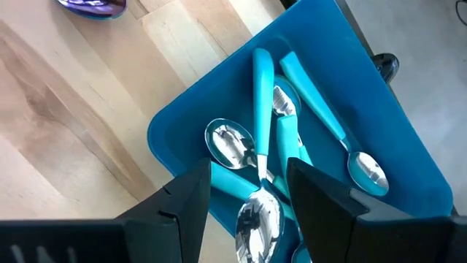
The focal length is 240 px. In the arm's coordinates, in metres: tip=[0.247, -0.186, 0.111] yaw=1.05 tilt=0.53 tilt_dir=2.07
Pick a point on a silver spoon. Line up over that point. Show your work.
Silver spoon: pixel (228, 138)
Where the gripper would land: (207, 160)
Error right in the picture ≈ 0.013 m
Error up in the picture ≈ 0.020 m
Picture right, in the arm's axes = (cos(yaw), sin(yaw)) = (cos(1.05), sin(1.05)) = (0.498, 0.867)
Picture up, in the arm's axes = (-sin(yaw), cos(yaw)) = (-0.867, 0.498)
Move = error right × picture right + error up × picture up = 0.013 × (0.498, 0.867) + 0.020 × (-0.867, 0.498) = (-0.011, 0.021) m
New position = tip + move = (0.247, -0.186) + (-0.011, 0.021) = (0.236, -0.165) m
Distance to move = √((-0.011)² + 0.021²) = 0.024 m
Lined up before the move (within 0.02 m)? 0.024 ≥ 0.02, so no
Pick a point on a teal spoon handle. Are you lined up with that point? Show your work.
Teal spoon handle: pixel (295, 74)
Where the gripper would land: (207, 160)
Error right in the picture ≈ 0.083 m
Error up in the picture ≈ 0.084 m
Picture right, in the arm's axes = (cos(yaw), sin(yaw)) = (cos(1.05), sin(1.05)) = (0.498, 0.867)
Picture up, in the arm's axes = (-sin(yaw), cos(yaw)) = (-0.867, 0.498)
Move = error right × picture right + error up × picture up = 0.083 × (0.498, 0.867) + 0.084 × (-0.867, 0.498) = (-0.031, 0.114) m
New position = tip + move = (0.247, -0.186) + (-0.031, 0.114) = (0.216, -0.072) m
Distance to move = √((-0.031)² + 0.114²) = 0.118 m
Lined up (within 0.02 m)? 0.118 ≥ 0.02, so no
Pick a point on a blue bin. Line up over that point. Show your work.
Blue bin: pixel (310, 31)
Where the gripper would land: (207, 160)
Error right in the picture ≈ 0.092 m
Error up in the picture ≈ 0.122 m
Picture right, in the arm's axes = (cos(yaw), sin(yaw)) = (cos(1.05), sin(1.05)) = (0.498, 0.867)
Picture up, in the arm's axes = (-sin(yaw), cos(yaw)) = (-0.867, 0.498)
Move = error right × picture right + error up × picture up = 0.092 × (0.498, 0.867) + 0.122 × (-0.867, 0.498) = (-0.060, 0.141) m
New position = tip + move = (0.247, -0.186) + (-0.060, 0.141) = (0.187, -0.045) m
Distance to move = √((-0.060)² + 0.141²) = 0.153 m
Lined up before the move (within 0.02 m)? 0.153 ≥ 0.02, so no
